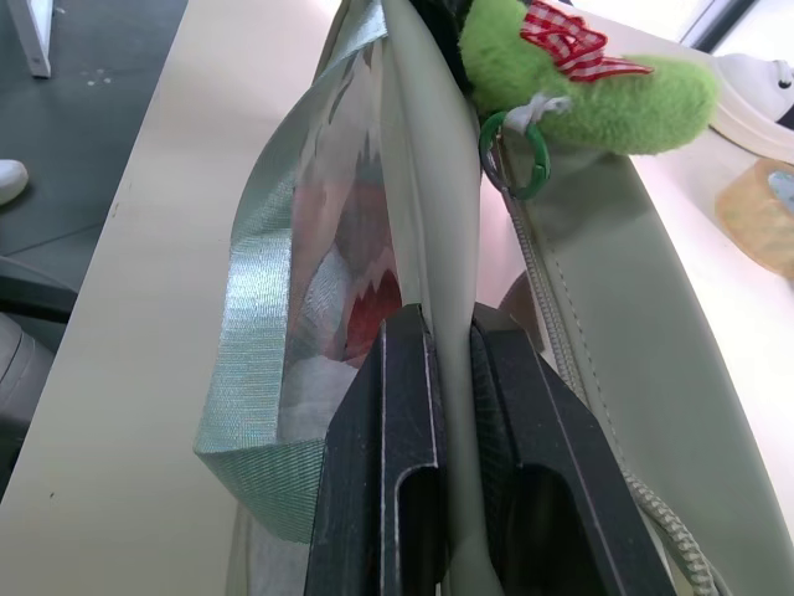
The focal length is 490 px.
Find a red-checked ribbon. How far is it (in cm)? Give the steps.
Position in the image: (575, 46)
Edge pixels: (566, 73), (595, 31)
Size in pixels = √((595 − 566)² + (73 − 31)²) = 51 px
True size ≈ 1.3 cm
Distance from the camera = focal length × true size / size in pixels = 490 × 1.3 / 51 = 12.5 cm
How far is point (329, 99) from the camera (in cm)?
14.8
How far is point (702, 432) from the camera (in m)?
0.095
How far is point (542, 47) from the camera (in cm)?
12.2
